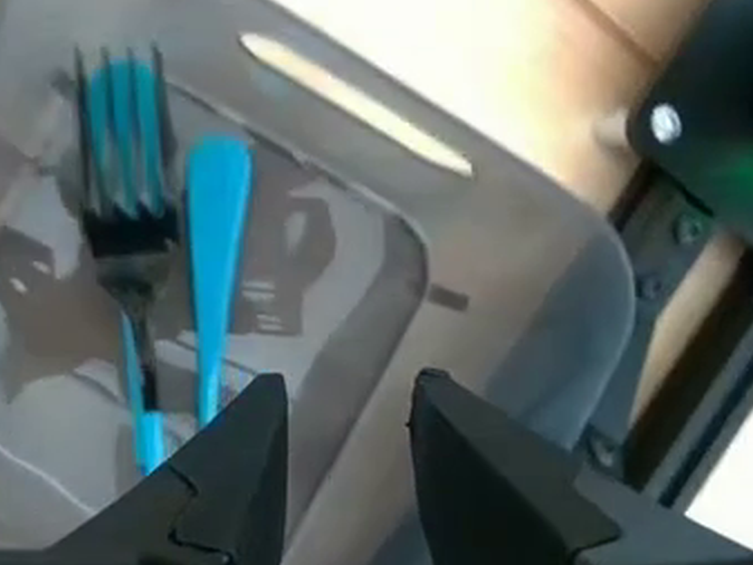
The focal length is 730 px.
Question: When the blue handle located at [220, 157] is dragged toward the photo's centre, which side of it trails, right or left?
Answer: left

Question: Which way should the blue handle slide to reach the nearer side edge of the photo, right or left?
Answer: left

